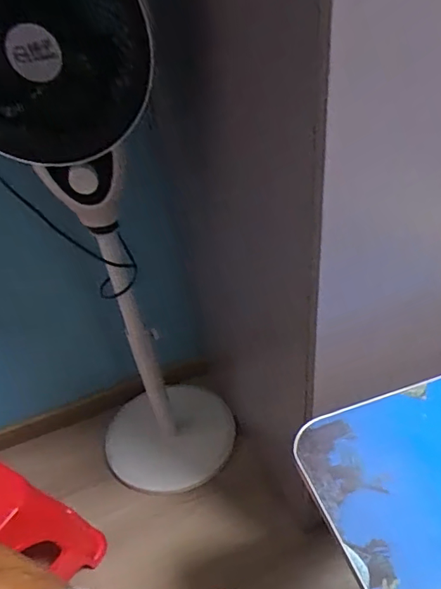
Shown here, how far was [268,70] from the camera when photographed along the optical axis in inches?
27.74

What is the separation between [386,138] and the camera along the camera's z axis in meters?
0.59

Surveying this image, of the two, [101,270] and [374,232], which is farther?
[101,270]

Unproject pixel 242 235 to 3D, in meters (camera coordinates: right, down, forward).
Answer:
(0.043, -0.093, 0.918)

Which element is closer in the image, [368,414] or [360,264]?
[368,414]

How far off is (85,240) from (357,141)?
1.323 feet

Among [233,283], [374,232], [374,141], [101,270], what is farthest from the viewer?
[233,283]

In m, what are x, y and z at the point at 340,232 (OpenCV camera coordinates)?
(0.163, -0.076, 0.695)

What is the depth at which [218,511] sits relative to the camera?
100.2 cm

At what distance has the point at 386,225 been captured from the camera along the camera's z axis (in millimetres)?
683

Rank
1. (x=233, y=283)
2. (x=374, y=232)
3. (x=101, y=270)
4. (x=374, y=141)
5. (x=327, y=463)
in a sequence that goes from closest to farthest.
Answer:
(x=327, y=463) < (x=374, y=141) < (x=374, y=232) < (x=101, y=270) < (x=233, y=283)

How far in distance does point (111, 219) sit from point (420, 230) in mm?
431

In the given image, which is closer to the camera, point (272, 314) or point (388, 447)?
point (388, 447)

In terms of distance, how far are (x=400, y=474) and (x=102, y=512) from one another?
0.73 metres

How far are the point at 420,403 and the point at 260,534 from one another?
1.799ft

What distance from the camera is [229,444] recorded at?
109.9cm

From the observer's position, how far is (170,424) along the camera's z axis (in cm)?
113.7

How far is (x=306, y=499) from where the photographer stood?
3.198 ft

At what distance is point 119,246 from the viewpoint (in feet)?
2.73

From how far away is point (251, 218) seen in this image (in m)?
0.89

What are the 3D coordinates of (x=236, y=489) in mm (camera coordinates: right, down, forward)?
(35, 422, 1032)

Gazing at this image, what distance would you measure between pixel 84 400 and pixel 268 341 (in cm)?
44.9

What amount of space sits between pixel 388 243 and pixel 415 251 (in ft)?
0.14
